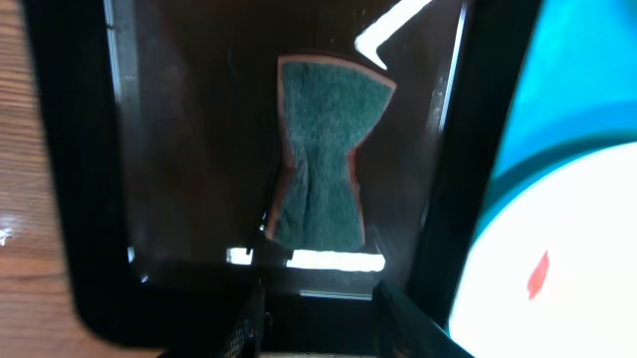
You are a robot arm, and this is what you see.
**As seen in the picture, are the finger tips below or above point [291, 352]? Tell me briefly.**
In the picture, the finger tips are above point [291, 352].

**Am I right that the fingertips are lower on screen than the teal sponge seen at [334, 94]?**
Yes.

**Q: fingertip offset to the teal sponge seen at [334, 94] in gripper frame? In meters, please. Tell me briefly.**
0.007 metres right, 0.044 metres up and 0.068 metres forward in the gripper frame.

